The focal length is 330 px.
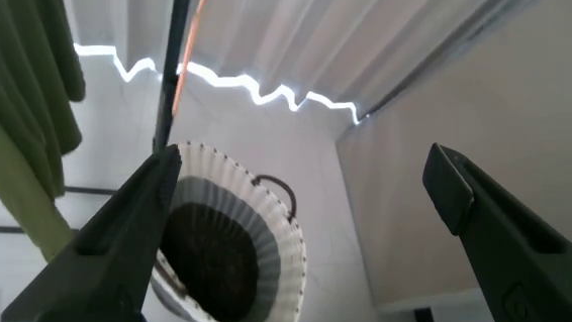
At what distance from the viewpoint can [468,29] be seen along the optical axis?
4.379 ft

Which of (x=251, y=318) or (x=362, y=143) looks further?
(x=362, y=143)

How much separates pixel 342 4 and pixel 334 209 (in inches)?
33.56

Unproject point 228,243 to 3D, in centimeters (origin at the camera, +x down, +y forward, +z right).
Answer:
(28.7, 112.9, -19.8)

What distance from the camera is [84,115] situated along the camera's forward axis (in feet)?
3.949

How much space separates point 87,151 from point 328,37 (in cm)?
102.4

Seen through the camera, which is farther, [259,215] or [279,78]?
[279,78]

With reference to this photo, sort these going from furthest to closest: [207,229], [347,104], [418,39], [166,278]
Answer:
1. [347,104]
2. [418,39]
3. [207,229]
4. [166,278]

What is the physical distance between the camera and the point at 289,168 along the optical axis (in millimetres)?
1498

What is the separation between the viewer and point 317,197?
149.0 centimetres

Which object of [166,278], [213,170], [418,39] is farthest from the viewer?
[418,39]

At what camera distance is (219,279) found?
1.118 m

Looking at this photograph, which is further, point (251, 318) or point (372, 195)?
point (372, 195)

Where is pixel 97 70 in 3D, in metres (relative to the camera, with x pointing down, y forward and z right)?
(-0.373, 1.311, -0.772)

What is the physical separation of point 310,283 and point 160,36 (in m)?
1.151

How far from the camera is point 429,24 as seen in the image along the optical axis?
1337mm

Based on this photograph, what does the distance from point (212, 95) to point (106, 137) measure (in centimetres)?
49.0

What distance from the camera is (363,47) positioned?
141.5 centimetres

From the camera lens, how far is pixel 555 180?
901mm

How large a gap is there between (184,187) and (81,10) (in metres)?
0.789

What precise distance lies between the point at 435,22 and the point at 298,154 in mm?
794

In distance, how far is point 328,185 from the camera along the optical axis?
1552mm

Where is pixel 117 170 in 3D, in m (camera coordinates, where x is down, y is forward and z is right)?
(0.033, 1.167, -0.611)
